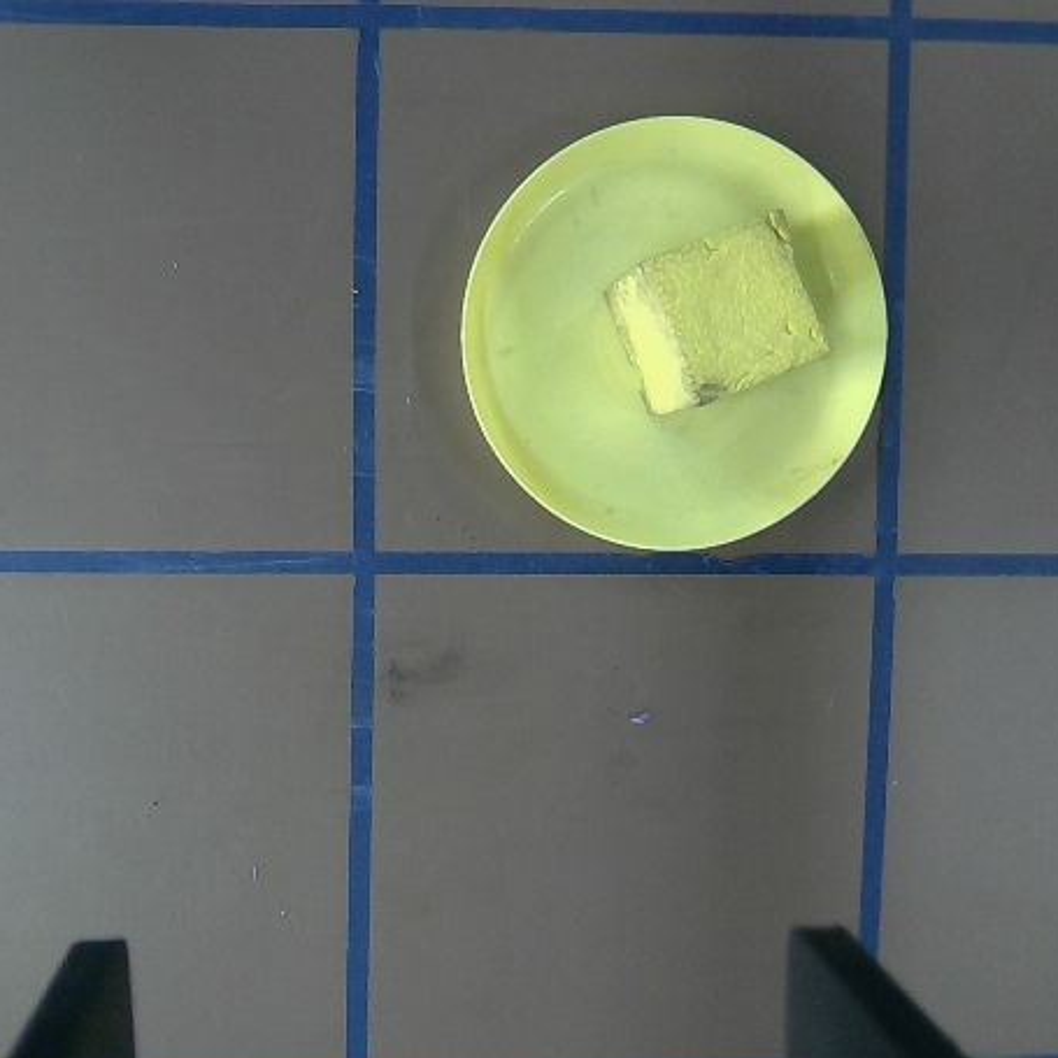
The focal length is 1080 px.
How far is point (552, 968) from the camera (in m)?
0.496
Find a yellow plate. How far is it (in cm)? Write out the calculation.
Position in the image: (698, 477)
Endpoints: (673, 117), (673, 549)
Span in pixels = 549 - 117 = 432 px
Physical span ≈ 18.4 cm
Distance from the camera = focal length * physical span / span in pixels = 1080 * 18.4 / 432 = 46.0 cm
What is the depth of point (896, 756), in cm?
49.5
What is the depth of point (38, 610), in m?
0.476
